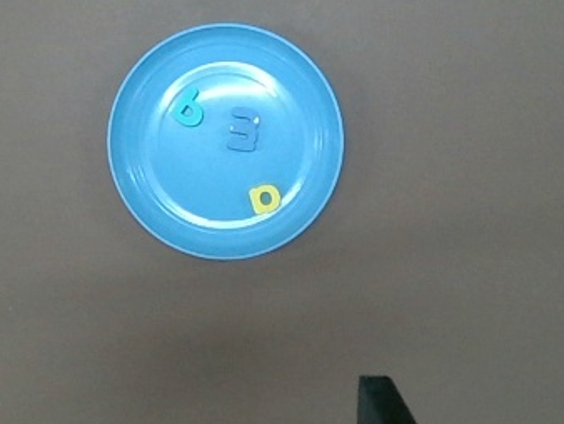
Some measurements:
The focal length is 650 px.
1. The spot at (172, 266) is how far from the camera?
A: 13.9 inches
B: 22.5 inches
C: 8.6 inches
B: 22.5 inches
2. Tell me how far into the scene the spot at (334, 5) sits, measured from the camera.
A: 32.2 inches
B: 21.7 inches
B: 21.7 inches
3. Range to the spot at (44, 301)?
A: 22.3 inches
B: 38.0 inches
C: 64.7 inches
A: 22.3 inches
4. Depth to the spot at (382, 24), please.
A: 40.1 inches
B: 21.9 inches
B: 21.9 inches
